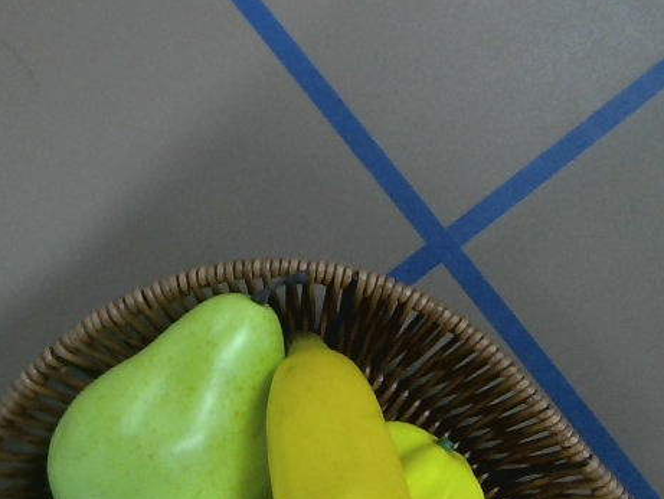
From this vantage point, how far off is pixel (556, 97)? (in metres)
Answer:
0.273
Tell me how far into the scene pixel (455, 208) sits, measured from the camera. (in metres)
Answer:
0.275
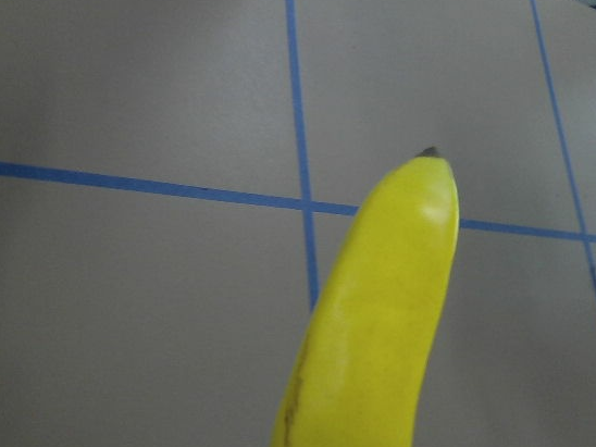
From this vantage point, how far off is pixel (446, 137)? (in metres)
Answer:
0.569
Tell me how far into the scene pixel (530, 422) sits, measured from the camera. (in metres)
Answer:
0.507
